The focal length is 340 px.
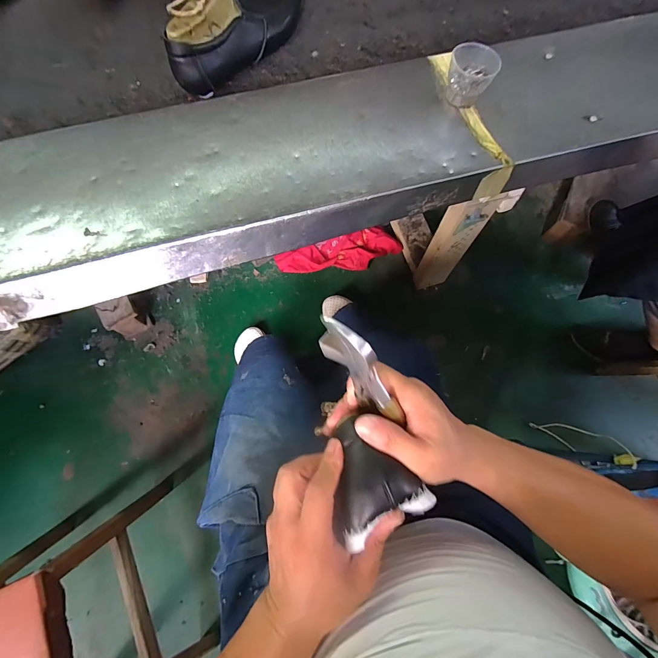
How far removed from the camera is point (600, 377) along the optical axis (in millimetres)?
1038

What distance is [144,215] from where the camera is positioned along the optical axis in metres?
0.412

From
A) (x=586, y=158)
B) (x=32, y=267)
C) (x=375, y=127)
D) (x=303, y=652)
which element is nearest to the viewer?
(x=303, y=652)

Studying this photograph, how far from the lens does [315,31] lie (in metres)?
0.591

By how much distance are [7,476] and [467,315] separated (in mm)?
1447

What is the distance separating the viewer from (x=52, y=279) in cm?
39.8

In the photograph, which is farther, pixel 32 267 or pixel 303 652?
pixel 32 267

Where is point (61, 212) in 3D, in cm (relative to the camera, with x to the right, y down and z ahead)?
(-33.0, -14.4, 41.6)

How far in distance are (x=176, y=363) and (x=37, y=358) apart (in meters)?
0.463

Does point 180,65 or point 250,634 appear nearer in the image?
point 250,634

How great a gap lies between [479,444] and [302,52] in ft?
2.156

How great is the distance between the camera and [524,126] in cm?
52.3

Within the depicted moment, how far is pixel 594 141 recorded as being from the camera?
0.477m

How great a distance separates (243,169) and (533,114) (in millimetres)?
444

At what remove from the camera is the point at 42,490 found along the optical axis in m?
0.933

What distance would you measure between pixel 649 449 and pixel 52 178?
1.542 metres

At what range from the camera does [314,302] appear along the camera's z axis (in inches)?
45.10

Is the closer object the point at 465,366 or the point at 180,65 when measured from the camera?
the point at 180,65

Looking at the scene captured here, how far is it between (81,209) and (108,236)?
56mm

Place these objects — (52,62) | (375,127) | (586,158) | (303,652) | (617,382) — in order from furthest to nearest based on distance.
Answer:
(617,382) > (586,158) > (52,62) > (375,127) > (303,652)

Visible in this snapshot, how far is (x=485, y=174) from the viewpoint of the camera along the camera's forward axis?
44.3cm

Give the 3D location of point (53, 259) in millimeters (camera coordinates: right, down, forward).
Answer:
(-328, -83, 401)

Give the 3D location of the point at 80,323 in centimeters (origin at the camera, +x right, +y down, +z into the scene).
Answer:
(-81.3, -1.7, 110.1)
